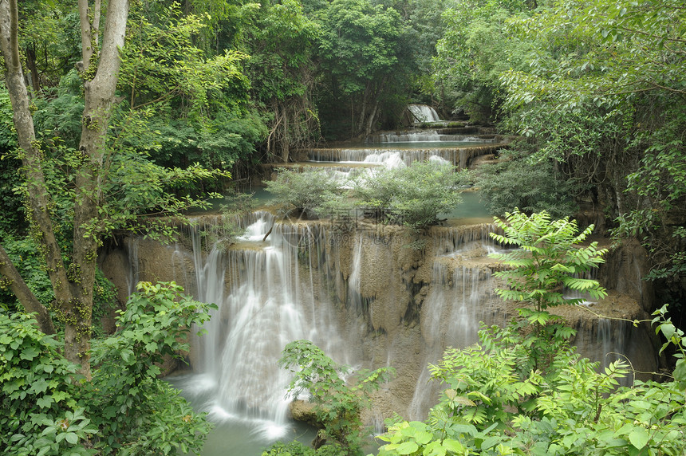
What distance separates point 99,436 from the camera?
15.1 ft

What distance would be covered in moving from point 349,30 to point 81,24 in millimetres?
14656

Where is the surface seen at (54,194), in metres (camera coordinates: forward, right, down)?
(8.02, -5.64, -0.65)

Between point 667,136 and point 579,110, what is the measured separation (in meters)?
1.50

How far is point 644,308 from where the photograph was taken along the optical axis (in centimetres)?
868

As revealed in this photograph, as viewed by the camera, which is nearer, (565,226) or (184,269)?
(565,226)

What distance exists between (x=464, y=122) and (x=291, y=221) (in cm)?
1768

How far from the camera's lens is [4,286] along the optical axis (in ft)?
18.1

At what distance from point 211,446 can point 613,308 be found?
8.32 meters

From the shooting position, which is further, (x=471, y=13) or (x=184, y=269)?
(x=471, y=13)

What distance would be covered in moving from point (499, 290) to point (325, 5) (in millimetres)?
19527

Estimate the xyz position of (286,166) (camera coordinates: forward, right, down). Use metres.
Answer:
(15.52, -2.13, -2.34)

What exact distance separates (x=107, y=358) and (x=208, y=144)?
25.2 ft

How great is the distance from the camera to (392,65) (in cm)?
2048

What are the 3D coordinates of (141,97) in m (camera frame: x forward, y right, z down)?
(10.98, -5.40, -3.50)

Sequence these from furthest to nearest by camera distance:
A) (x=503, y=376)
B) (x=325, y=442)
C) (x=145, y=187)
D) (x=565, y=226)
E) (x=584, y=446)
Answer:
1. (x=325, y=442)
2. (x=145, y=187)
3. (x=565, y=226)
4. (x=503, y=376)
5. (x=584, y=446)

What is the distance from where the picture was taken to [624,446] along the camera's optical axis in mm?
1995

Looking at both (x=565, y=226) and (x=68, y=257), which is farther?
(x=68, y=257)

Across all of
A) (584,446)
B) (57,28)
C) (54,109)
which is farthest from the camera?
(57,28)

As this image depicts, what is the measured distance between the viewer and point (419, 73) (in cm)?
2153

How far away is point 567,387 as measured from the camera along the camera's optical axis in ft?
9.29

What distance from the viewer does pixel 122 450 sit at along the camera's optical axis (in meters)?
4.26

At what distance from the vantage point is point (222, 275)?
10594mm
